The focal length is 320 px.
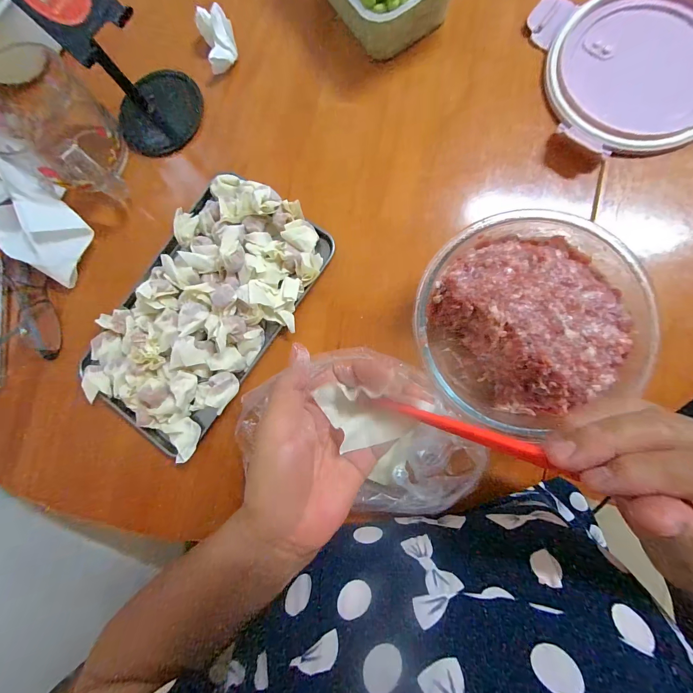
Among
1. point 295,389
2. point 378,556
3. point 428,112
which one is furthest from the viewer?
point 428,112

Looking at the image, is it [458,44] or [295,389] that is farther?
[458,44]

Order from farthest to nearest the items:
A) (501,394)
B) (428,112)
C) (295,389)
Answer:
(428,112) > (501,394) > (295,389)

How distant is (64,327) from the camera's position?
1.189 feet

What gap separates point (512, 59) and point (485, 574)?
0.449m

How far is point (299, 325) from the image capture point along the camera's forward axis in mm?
316

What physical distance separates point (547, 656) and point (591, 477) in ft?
0.370

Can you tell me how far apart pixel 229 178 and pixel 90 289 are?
0.676ft

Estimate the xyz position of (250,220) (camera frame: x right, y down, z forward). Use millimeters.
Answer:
(-95, -124, 317)

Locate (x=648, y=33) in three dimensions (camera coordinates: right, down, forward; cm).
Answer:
(28.2, -29.3, 30.2)

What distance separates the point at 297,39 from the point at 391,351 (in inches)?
13.97

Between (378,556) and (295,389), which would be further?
(378,556)

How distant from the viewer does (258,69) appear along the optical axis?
0.354 meters

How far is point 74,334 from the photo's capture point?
0.366 m

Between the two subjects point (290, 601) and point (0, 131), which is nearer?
point (290, 601)

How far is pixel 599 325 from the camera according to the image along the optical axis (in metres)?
0.237

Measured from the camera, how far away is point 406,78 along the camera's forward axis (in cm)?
33.1

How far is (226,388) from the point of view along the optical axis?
29.8cm

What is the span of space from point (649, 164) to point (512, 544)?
1.153 ft

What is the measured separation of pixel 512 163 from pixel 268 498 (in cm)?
34.2

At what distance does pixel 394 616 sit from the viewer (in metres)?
0.200

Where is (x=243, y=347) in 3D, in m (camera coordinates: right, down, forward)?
(-0.097, 0.001, 0.304)

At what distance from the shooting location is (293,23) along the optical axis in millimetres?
349
